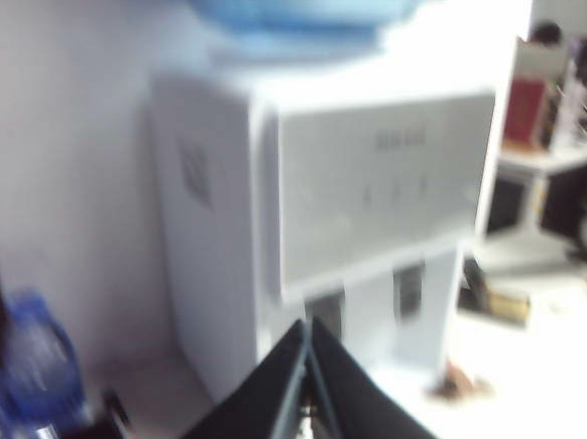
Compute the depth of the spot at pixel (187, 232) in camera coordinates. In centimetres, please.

49.4 cm

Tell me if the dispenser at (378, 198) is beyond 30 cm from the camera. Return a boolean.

true

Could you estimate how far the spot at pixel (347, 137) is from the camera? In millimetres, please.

340 mm

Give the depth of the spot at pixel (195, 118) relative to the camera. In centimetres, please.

39.9 cm

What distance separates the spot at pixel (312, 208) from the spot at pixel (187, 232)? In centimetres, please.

19.9 cm

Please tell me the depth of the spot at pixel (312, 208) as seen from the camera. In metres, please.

0.344 m

